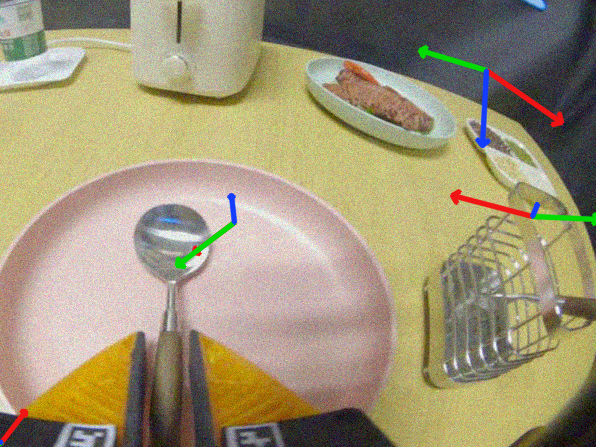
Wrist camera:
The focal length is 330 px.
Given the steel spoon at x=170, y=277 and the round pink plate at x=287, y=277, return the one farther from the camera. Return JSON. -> {"estimate": "round pink plate"}
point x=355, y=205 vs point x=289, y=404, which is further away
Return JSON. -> {"estimate": "point x=355, y=205"}
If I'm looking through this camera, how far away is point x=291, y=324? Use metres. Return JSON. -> {"estimate_m": 0.180}
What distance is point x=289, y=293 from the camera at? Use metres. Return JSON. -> {"estimate_m": 0.191}
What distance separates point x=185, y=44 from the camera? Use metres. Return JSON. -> {"estimate_m": 0.264}
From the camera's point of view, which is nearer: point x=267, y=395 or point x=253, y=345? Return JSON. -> {"estimate": "point x=267, y=395"}
